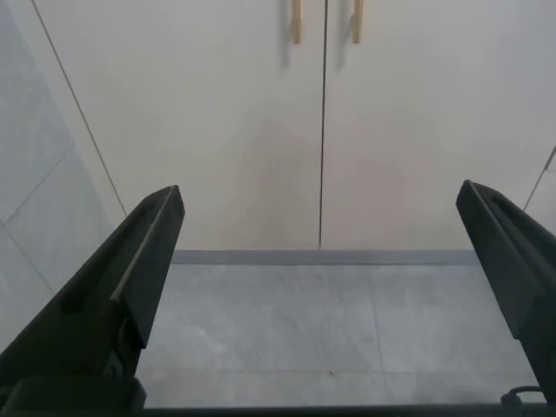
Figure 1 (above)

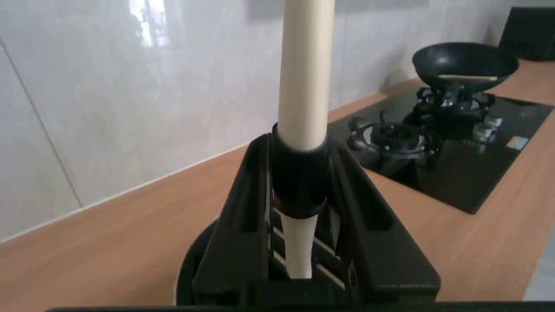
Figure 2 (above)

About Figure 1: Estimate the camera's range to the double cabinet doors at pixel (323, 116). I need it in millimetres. 635 millimetres
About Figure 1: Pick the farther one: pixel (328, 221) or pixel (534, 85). pixel (328, 221)
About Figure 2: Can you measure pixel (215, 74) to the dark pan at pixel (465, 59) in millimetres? 873 millimetres
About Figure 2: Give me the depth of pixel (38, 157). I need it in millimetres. 472 millimetres
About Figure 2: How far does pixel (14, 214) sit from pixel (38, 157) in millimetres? 103 millimetres
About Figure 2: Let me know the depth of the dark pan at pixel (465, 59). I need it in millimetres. 969 millimetres
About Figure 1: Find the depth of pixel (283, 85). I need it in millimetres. 599 millimetres
